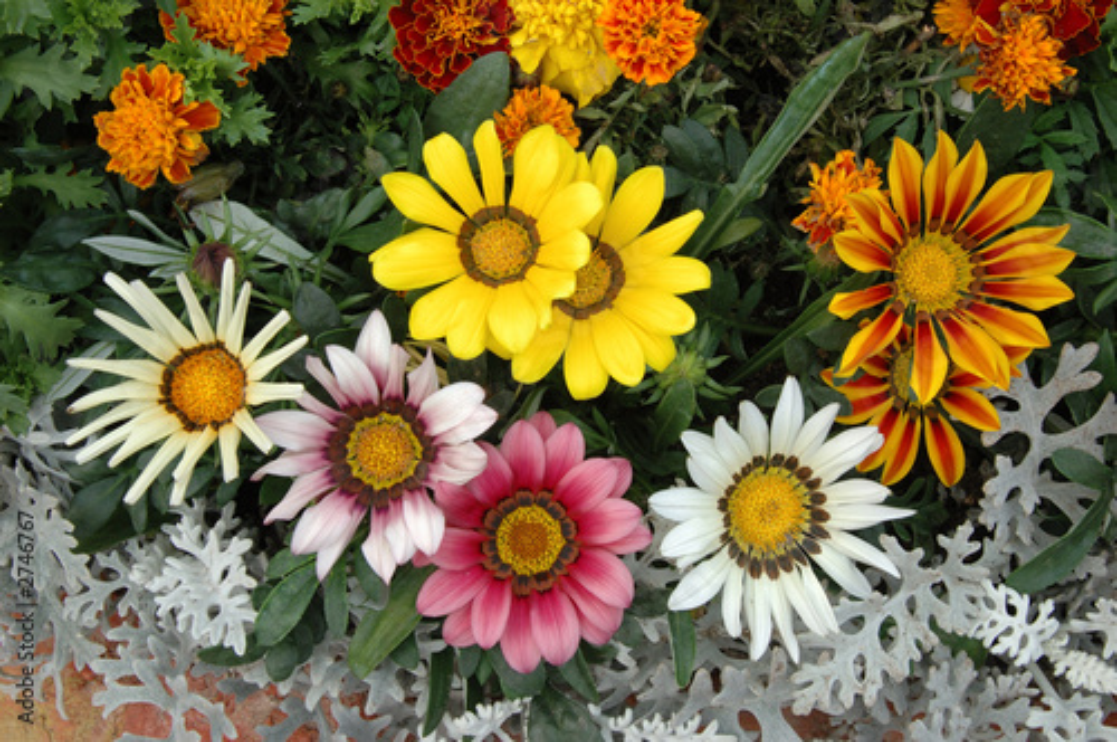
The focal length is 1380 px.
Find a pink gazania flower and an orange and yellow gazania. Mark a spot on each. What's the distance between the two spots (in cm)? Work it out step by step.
Pink gazania flower: at (374, 452), depth ≈ 41.4 cm
Orange and yellow gazania: at (950, 267), depth ≈ 44.3 cm
Gap across the image ≈ 19.0 cm
Depth gap = 44.3 - 41.4 = 2.9 cm
Total distance = √(gap across the image² + depth gap²) = √(19.0² + 2.9²) = 19.2 cm
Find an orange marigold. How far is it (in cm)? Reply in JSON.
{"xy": [155, 128], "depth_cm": 44.9}
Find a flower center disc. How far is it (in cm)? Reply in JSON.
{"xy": [767, 512], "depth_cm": 43.5}
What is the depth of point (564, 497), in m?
0.431
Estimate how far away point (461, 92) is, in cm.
46.9
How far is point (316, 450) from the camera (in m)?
0.411
